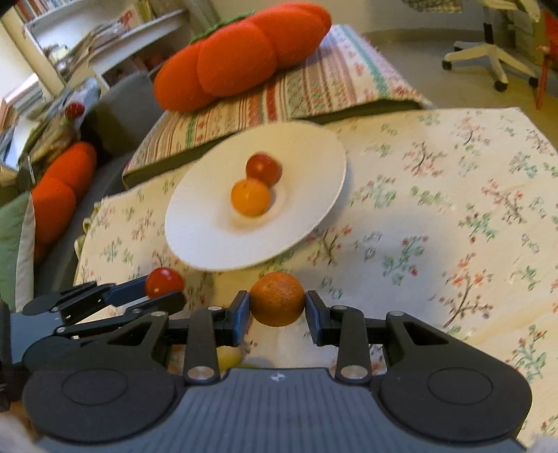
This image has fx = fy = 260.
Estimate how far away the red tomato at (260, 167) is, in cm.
30.3
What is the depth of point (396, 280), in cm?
19.5
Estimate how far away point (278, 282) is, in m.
0.140
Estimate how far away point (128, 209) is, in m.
0.396
